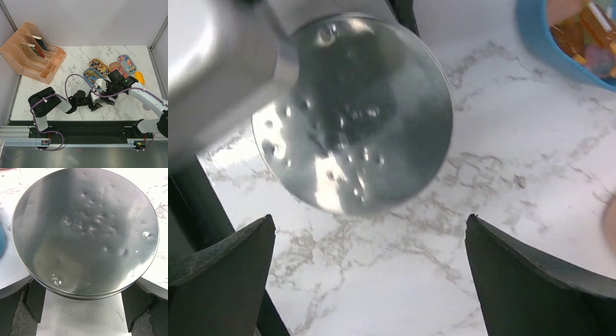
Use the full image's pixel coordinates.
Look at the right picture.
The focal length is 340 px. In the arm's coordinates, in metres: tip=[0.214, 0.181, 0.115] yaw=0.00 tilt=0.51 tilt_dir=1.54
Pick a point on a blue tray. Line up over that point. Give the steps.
Blue tray: at (534, 23)
Going straight down, the gripper lands at: (369, 219)
Offset right in the image ≈ 0.095 m
Offset up in the image ≈ 0.088 m
Image right, in the arm's axes = (cos(yaw), sin(yaw)) = (cos(0.00), sin(0.00)) = (1.000, 0.000)
Image up, in the arm's axes = (-sin(yaw), cos(yaw)) = (0.000, 1.000)
Move = offset right * image right + offset up * image up = 0.095 * (1.000, 0.000) + 0.088 * (0.000, 1.000) = (0.095, 0.088) m
New position = tip + move = (0.214, 0.181) + (0.095, 0.088) = (0.309, 0.269) m
Length of the move = sqrt(0.095^2 + 0.088^2) = 0.129 m
Lined up already (within 0.02 m)? 0.129 >= 0.02, so no
